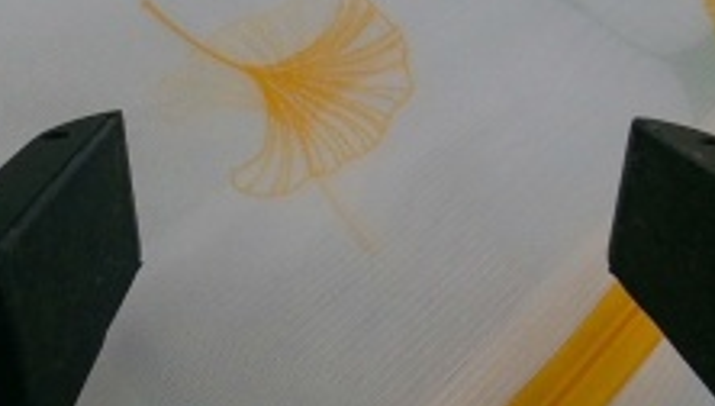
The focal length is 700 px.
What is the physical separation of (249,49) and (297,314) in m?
0.060

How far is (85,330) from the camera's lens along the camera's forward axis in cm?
8.2

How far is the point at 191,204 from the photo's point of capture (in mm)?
133

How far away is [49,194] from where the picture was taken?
7.4cm

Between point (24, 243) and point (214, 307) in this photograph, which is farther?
point (214, 307)

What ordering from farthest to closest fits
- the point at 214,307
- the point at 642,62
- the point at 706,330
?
the point at 642,62 → the point at 214,307 → the point at 706,330

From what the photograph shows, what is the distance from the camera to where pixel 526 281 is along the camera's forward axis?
137 millimetres

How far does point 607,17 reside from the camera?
171 mm

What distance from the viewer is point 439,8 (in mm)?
164

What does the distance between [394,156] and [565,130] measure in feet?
0.130

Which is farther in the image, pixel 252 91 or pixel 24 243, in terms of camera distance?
pixel 252 91

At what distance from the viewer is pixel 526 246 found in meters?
0.141

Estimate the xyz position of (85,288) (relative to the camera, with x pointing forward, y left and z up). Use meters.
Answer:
(0.082, 0.032, -0.010)

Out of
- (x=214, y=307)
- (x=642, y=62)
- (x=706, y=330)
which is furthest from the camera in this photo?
(x=642, y=62)

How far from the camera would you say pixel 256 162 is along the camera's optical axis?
139 mm

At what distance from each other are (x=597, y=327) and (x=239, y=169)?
0.247ft

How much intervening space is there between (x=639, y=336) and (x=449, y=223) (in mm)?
42

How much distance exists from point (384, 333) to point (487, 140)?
0.160 feet

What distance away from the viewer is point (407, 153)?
14.6cm

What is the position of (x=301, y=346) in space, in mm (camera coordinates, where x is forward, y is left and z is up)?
(125, 10, -25)

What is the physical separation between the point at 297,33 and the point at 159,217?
5.2 centimetres

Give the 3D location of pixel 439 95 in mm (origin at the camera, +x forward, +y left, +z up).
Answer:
(153, -18, 24)

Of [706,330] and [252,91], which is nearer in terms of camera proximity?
[706,330]
